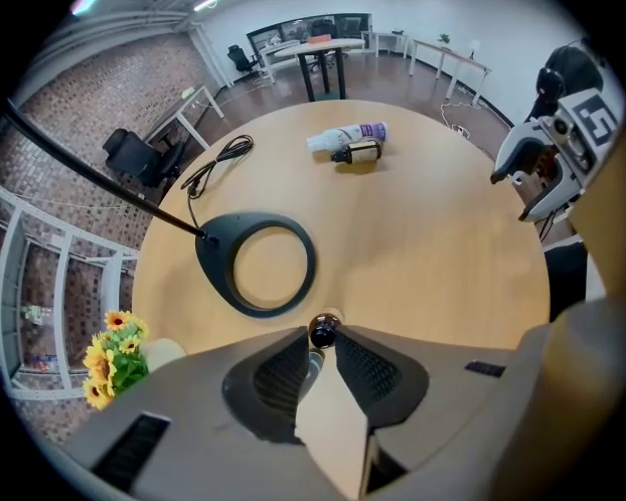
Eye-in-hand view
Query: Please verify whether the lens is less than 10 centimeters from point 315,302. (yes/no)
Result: No
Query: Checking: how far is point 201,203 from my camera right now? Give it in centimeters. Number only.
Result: 28.0
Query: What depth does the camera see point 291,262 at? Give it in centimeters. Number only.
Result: 20.4
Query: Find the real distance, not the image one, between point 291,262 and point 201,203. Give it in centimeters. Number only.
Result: 25.2
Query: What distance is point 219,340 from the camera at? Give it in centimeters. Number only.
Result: 19.5
